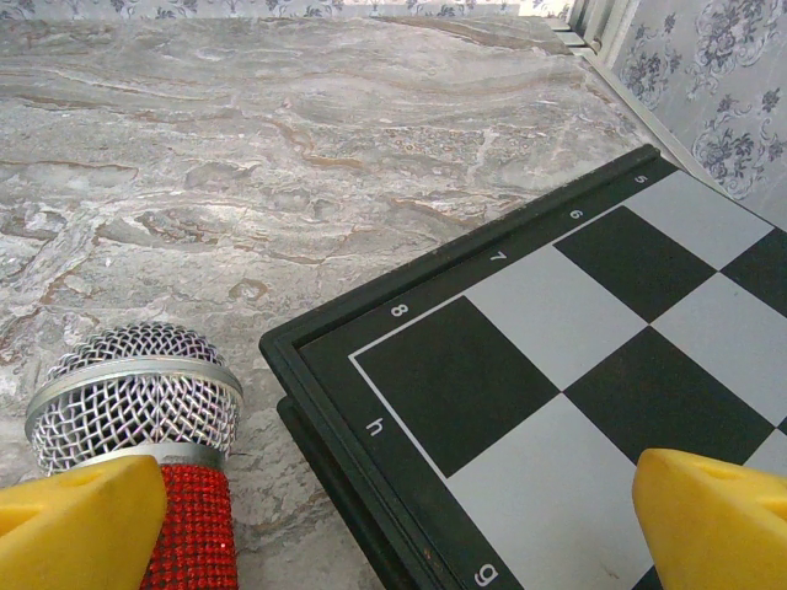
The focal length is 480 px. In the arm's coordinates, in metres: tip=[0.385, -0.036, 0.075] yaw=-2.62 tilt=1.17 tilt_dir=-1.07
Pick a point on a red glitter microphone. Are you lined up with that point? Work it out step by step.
Red glitter microphone: at (135, 393)
Going straight down, the gripper lands at: (396, 505)
Error right in the image ≈ -0.061 m
Error up in the image ≈ 0.022 m
Image right, in the arm's axes = (cos(yaw), sin(yaw)) = (cos(-2.62), sin(-2.62)) = (-0.867, -0.498)
Image up, in the arm's axes = (-sin(yaw), cos(yaw)) = (0.498, -0.867)
Move = error right × image right + error up × image up = -0.061 × (-0.867, -0.498) + 0.022 × (0.498, -0.867) = (0.064, 0.011) m
Goal = tip + move = (0.385, -0.036) + (0.064, 0.011) = (0.449, -0.025) m
Distance to move = √(0.064² + 0.011²) = 0.065 m
Lined up (within 0.02 m)? 0.065 ≥ 0.02, so no
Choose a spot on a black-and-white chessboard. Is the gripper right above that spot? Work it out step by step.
Black-and-white chessboard: at (553, 368)
Going straight down, the gripper lands at: (396, 505)
Error right in the image ≈ 0.043 m
Error up in the image ≈ 0.036 m
Image right, in the arm's axes = (cos(yaw), sin(yaw)) = (cos(-2.62), sin(-2.62)) = (-0.867, -0.498)
Image up, in the arm's axes = (-sin(yaw), cos(yaw)) = (0.498, -0.867)
Move = error right × image right + error up × image up = 0.043 × (-0.867, -0.498) + 0.036 × (0.498, -0.867) = (-0.019, -0.053) m
Goal = tip + move = (0.385, -0.036) + (-0.019, -0.053) = (0.366, -0.089) m
Distance to move = √((-0.019)² + (-0.053)²) = 0.056 m
Lined up (within 0.02 m)? 0.056 ≥ 0.02, so no
